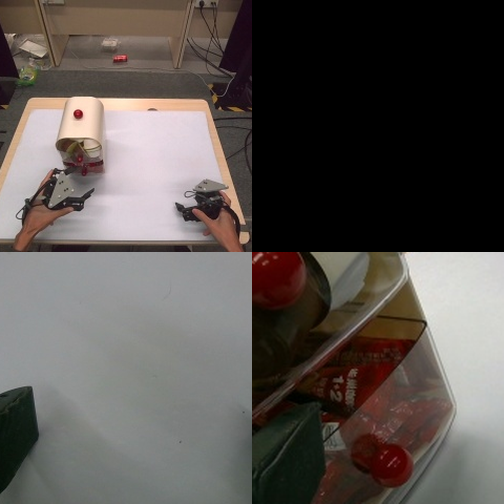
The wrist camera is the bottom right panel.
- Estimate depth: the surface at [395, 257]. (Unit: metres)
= 0.133
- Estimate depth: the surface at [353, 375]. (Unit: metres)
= 0.142
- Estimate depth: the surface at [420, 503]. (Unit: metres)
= 0.173
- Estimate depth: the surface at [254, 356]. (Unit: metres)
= 0.099
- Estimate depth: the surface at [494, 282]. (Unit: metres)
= 0.330
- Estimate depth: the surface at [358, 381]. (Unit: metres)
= 0.141
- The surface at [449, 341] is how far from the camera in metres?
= 0.279
